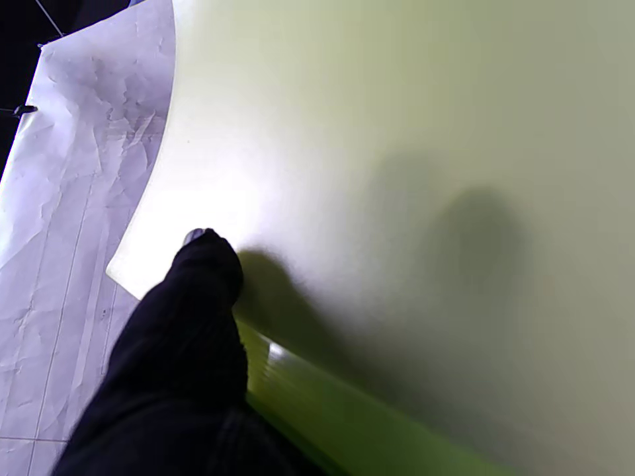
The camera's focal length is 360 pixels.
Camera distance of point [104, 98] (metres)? 0.816 metres, roughly.
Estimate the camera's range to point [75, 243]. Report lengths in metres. It's 0.667 metres away.
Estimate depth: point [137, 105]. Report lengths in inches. The camera is 31.5 inches from point [137, 105].
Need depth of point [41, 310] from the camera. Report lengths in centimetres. Close to 61.7 centimetres.
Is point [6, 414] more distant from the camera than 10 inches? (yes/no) Yes
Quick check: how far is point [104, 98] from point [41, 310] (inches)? ~20.1 inches
